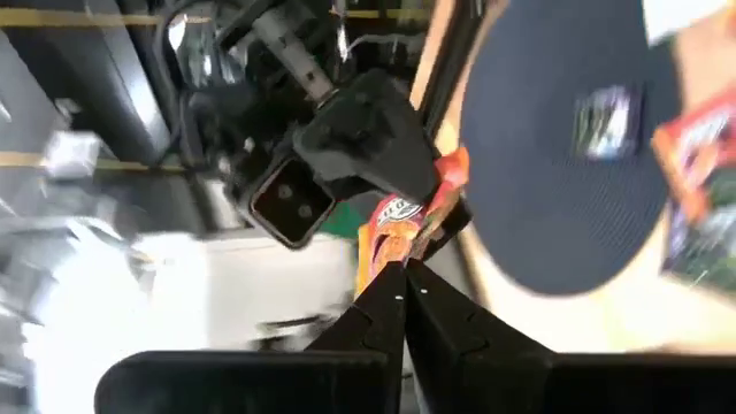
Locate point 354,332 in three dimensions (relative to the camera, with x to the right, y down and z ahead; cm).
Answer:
(-0.3, 2.0, 6.3)

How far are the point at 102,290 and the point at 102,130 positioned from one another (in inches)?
47.06

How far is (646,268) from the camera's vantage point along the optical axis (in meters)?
0.331

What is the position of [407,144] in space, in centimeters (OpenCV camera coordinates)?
(1.8, -3.3, 18.2)

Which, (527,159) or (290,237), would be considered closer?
(290,237)

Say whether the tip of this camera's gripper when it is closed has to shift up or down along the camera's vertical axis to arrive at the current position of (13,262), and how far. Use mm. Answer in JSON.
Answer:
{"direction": "down", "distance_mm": 319}

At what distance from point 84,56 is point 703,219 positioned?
292.2 cm

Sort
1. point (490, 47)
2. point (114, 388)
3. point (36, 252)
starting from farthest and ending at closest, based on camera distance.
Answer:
point (36, 252)
point (490, 47)
point (114, 388)

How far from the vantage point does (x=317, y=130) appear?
19.2 centimetres

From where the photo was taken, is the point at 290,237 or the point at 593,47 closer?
the point at 290,237

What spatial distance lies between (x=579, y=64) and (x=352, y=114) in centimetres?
32.8

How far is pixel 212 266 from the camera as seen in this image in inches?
131.37

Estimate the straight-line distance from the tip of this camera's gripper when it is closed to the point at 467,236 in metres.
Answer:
0.601

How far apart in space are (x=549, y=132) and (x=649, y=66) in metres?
0.137

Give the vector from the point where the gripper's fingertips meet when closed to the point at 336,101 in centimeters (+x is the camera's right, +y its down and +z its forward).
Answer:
(-2.8, -7.6, 8.2)

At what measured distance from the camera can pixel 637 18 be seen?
325 millimetres

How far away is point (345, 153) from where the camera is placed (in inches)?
7.37

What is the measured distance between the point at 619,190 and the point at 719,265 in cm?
10.5

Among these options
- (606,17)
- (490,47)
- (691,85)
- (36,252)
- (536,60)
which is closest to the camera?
(691,85)

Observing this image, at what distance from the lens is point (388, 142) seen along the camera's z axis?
186mm

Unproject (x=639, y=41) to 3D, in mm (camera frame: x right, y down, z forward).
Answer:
(237, -150, 325)

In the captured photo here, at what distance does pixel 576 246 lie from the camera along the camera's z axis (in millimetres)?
415

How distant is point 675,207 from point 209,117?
0.370 metres

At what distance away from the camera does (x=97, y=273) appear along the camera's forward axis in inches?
109.83

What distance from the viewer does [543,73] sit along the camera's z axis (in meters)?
0.452

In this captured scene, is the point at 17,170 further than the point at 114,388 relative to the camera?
Yes

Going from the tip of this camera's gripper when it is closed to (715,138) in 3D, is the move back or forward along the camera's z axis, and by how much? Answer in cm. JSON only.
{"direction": "forward", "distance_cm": 15.8}
